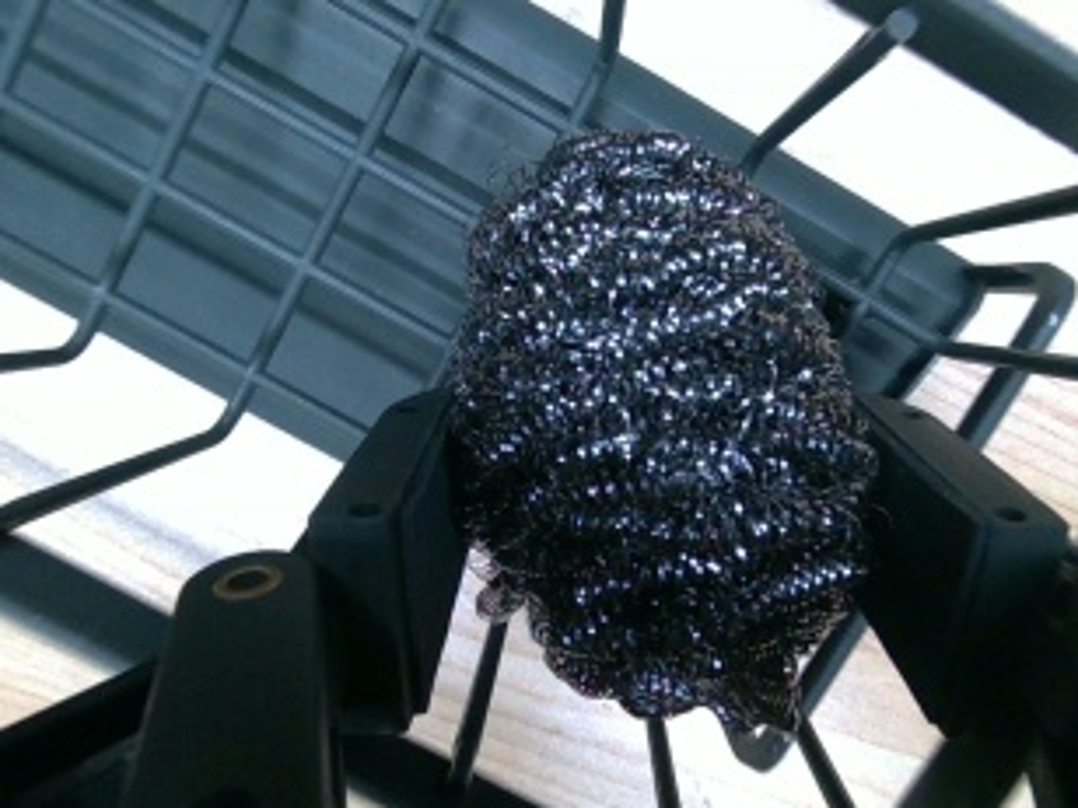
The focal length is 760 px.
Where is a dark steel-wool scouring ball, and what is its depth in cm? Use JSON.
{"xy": [666, 463], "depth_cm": 6.7}
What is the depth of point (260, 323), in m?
0.149
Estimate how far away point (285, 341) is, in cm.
14.9
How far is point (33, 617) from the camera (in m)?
0.063
